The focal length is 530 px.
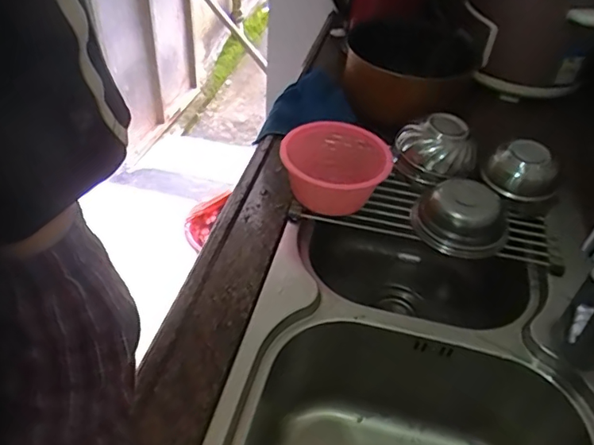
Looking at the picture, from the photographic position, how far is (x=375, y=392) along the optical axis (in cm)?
71.3

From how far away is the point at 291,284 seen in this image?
652 millimetres

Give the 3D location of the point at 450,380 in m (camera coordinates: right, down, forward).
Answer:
(0.188, 0.193, 0.644)

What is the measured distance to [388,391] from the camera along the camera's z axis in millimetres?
701

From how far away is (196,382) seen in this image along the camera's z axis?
0.55 m

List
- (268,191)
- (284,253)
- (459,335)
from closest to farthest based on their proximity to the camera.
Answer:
(459,335) → (284,253) → (268,191)

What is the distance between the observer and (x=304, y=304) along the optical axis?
631 millimetres

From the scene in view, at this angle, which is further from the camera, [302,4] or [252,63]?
[252,63]

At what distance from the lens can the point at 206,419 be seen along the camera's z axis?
20.29 inches

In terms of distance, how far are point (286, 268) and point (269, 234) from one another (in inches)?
2.40

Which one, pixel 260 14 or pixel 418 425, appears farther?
pixel 260 14

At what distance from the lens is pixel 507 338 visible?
0.62 m

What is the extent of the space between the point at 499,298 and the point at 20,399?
2.339 ft

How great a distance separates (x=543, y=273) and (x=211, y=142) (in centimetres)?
174.5

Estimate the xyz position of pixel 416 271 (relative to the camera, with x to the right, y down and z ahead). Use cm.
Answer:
(21.3, 8.7, 93.9)

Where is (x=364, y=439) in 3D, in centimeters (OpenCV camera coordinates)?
(9.3, 29.5, 71.7)

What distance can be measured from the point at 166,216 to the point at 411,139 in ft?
3.89

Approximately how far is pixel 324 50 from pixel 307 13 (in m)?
0.08

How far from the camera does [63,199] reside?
294 millimetres

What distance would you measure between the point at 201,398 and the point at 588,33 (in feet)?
2.35

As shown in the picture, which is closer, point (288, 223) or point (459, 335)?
point (459, 335)

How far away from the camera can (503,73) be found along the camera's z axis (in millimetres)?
1017

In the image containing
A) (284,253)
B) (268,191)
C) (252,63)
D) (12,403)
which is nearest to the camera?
(12,403)
